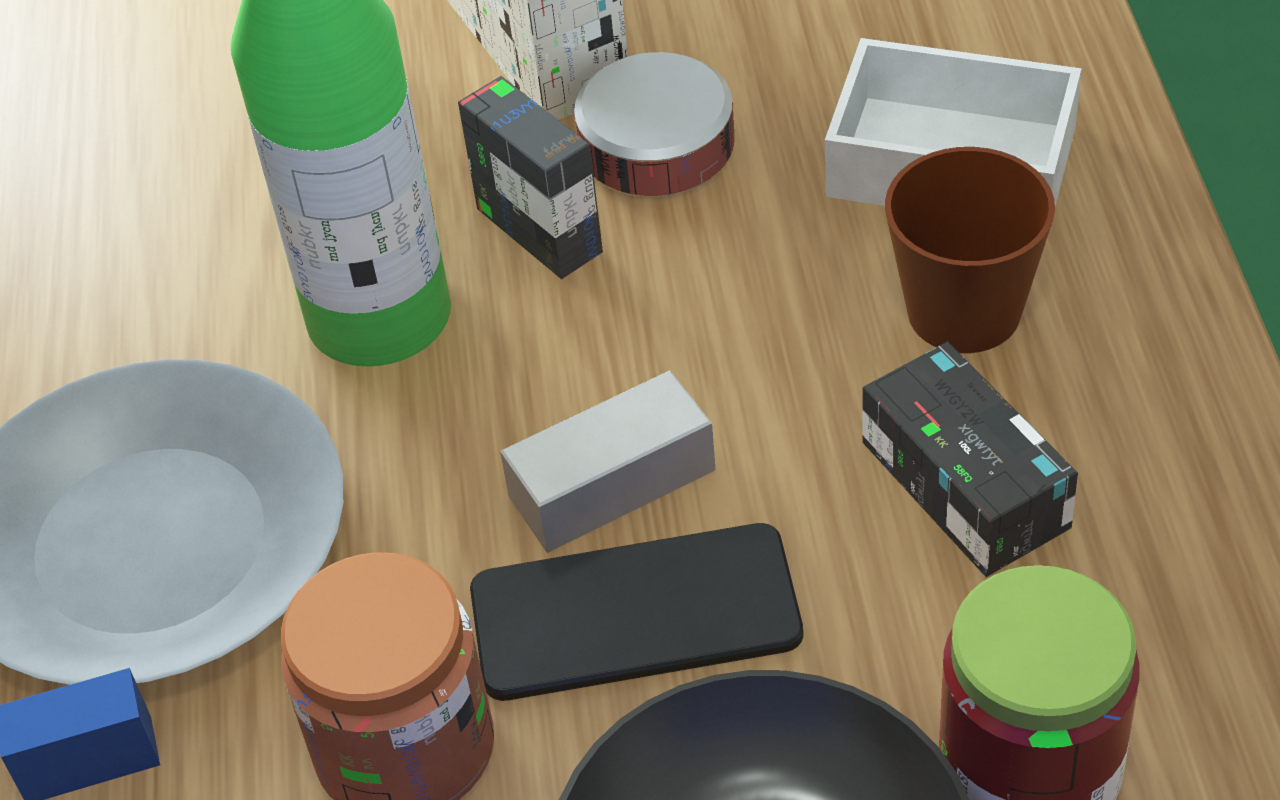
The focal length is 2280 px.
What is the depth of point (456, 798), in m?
0.98
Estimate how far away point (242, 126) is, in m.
1.28
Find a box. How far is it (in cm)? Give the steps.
Pixel: (968, 458)
Edge pixels: (891, 371), (1046, 541)
Size in the image = √((1046 - 891)² + (541 - 371)²) = 230 px
Physical size ≈ 10.7 cm
Distance from the camera = focal length · physical size / size in the image = 2280 · 10.7 / 230 = 106.1 cm
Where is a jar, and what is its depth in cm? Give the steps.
Pixel: (1039, 688)
Edge pixels: (942, 679), (1137, 688)
Size in the image = √((1137 - 942)² + (688 - 679)²) = 195 px
Physical size ≈ 7.7 cm
Distance from the camera = focal length · physical size / size in the image = 2280 · 7.7 / 195 = 90.0 cm
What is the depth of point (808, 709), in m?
0.98
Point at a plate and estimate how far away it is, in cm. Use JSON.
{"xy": [158, 518], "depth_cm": 110.0}
